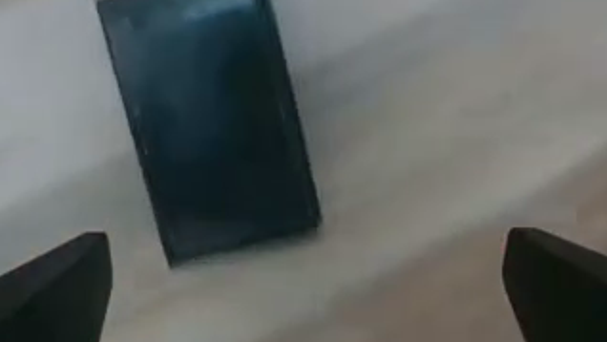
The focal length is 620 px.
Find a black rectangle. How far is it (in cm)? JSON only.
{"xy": [189, 25], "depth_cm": 13.0}
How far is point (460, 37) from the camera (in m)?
0.146
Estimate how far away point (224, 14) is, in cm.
13.0
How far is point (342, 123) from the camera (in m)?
0.149
